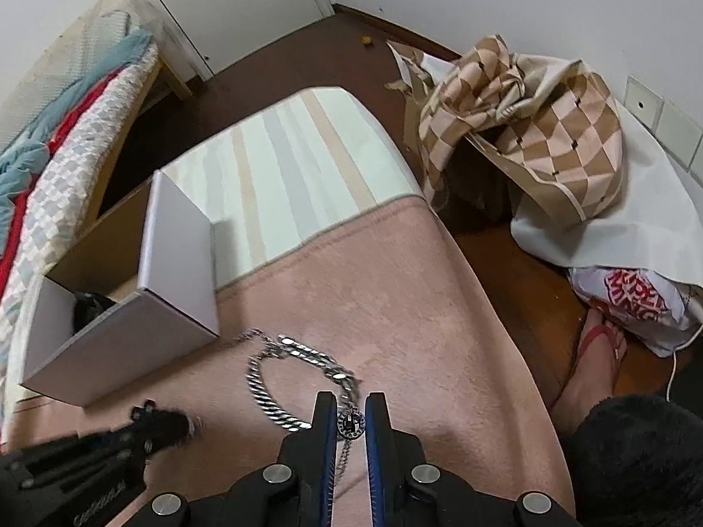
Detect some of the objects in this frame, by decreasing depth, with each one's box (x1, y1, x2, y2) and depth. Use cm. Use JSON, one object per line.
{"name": "brown checkered bag", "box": [390, 35, 623, 226], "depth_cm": 49.0}
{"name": "white cardboard box", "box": [22, 171, 219, 406], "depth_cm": 18.6}

